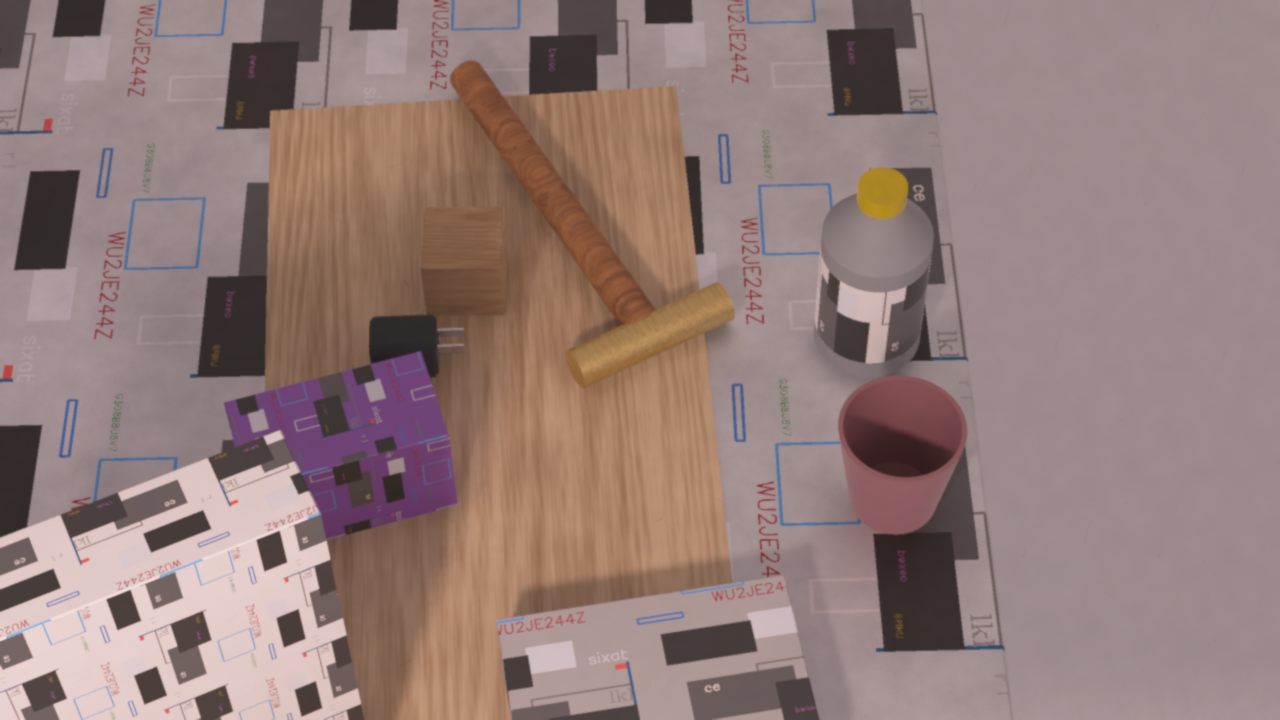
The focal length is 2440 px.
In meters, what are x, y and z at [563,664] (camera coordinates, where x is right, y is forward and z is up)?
(-0.044, 1.391, -0.174)

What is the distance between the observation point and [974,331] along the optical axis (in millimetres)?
2715

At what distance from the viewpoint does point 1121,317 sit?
2.73m

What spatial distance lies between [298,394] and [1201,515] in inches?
54.14

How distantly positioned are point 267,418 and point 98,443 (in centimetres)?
14.7

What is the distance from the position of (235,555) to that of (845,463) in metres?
0.43

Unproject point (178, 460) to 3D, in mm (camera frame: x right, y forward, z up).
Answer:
(-289, 1524, -63)

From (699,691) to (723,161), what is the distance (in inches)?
17.00

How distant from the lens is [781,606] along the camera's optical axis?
1.41m

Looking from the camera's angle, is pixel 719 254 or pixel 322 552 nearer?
pixel 322 552

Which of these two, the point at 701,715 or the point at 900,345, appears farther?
the point at 900,345

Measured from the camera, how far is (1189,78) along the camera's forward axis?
115.62 inches

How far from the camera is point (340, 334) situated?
1580 millimetres

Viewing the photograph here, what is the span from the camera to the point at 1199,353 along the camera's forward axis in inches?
106.09

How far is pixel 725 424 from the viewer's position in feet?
5.04

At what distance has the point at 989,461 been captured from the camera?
261.2 cm
